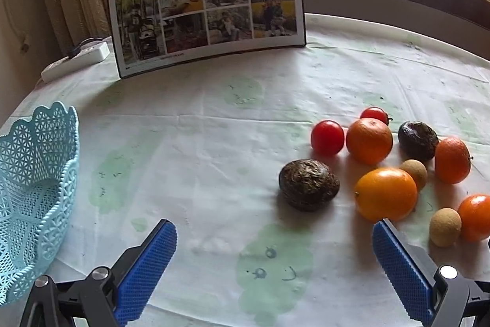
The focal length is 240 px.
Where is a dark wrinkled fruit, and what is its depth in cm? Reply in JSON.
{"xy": [309, 184], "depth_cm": 15.3}
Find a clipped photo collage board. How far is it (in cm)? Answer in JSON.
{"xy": [188, 15], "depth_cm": 29.0}
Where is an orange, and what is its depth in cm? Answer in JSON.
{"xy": [385, 191], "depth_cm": 13.8}
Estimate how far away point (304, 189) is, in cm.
15.2
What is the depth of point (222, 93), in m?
0.262
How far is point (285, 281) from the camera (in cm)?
13.0
